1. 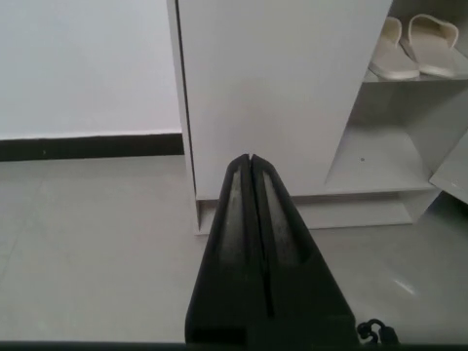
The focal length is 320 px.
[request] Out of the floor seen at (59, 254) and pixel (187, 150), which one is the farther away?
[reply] The floor seen at (59, 254) is farther.
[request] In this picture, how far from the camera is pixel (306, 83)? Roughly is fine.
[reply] 42 cm from the camera.
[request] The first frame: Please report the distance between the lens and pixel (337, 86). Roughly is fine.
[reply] Approximately 43 cm.
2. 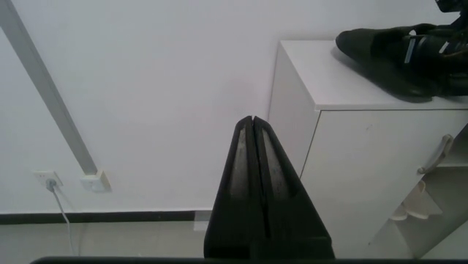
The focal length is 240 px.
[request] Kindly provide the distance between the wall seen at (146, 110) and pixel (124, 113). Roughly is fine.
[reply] About 6 cm.
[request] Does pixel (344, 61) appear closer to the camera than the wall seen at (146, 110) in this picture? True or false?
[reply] true
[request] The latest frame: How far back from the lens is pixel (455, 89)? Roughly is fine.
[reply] The depth is 32 cm.
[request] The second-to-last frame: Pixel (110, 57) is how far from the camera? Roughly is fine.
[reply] Roughly 63 cm from the viewpoint.
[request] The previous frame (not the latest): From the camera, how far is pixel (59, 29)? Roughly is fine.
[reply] 58 cm.
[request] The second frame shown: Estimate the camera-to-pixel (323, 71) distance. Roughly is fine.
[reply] Pixel (323, 71) sits about 39 cm away.
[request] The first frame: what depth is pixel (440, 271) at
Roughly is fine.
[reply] Somewhere near 67 cm.
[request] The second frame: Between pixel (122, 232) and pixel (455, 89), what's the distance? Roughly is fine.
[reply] Just about 103 cm.
